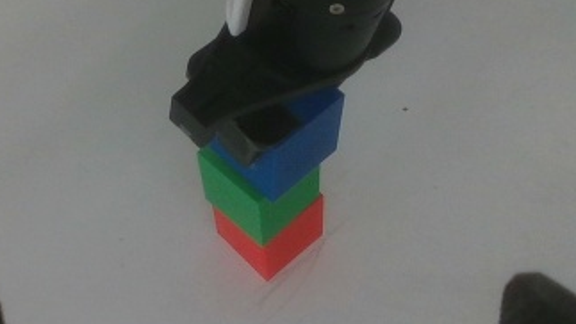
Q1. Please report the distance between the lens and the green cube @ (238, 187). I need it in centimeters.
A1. 44.3 centimeters

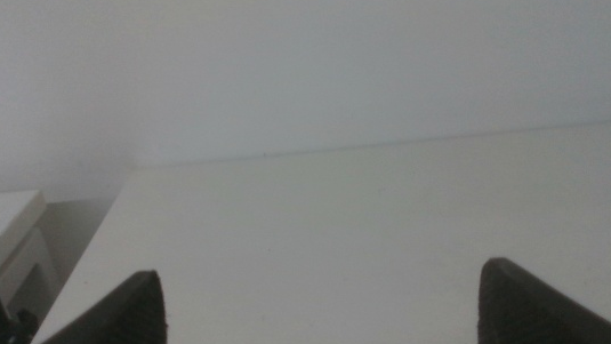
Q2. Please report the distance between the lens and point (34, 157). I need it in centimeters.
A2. 63.3 centimeters

